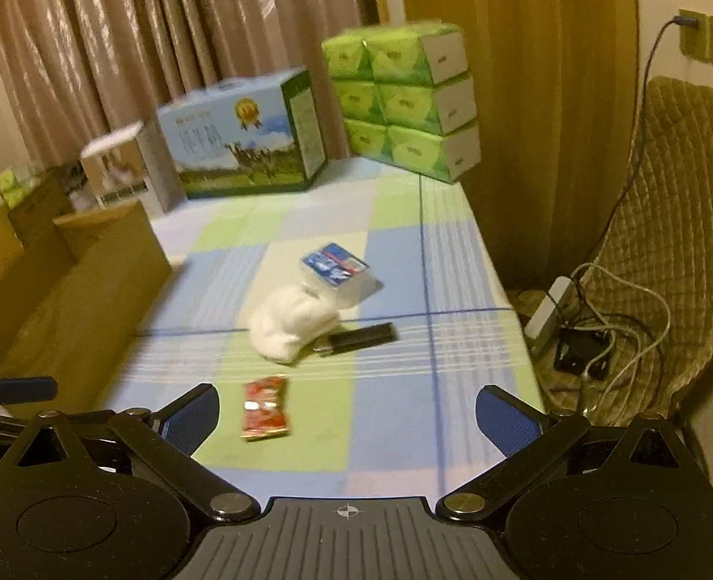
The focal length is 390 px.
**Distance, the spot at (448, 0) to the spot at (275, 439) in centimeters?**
72.9

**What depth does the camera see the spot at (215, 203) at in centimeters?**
73.1

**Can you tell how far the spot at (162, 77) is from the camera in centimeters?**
135.7

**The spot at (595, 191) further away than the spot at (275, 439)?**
Yes

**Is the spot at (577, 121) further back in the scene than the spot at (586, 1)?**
Yes

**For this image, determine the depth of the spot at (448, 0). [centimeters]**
56.4

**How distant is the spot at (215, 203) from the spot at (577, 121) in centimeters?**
76.5

